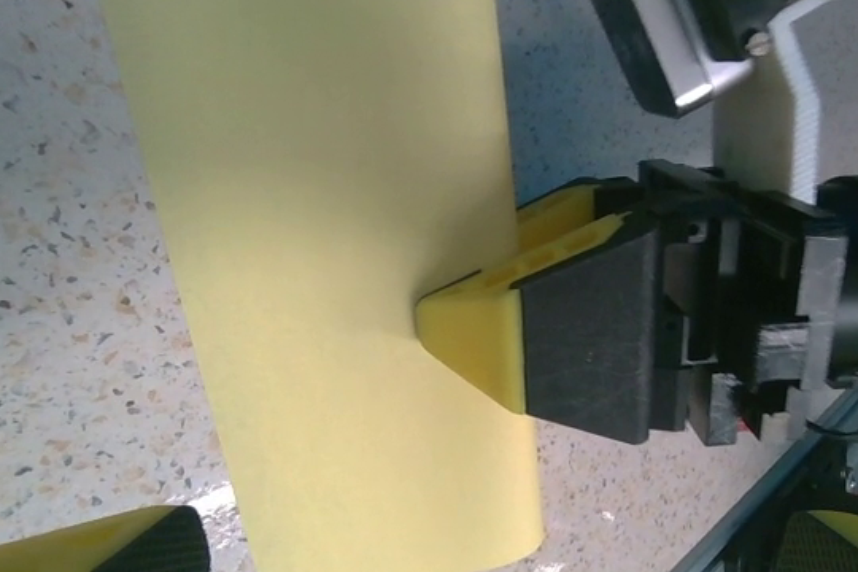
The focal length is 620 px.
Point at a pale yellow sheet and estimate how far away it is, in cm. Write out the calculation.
Location: (312, 73)
Opposite edges: (181, 294), (511, 206)
Apparent span = √((511 - 181)² + (294 - 206)²) = 342 px
True span ≈ 9.5 cm
Distance = focal length · true span / apparent span = 620 · 9.5 / 342 = 17.2 cm
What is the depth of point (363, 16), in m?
0.171
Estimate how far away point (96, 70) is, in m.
0.137
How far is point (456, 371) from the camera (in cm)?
17.3
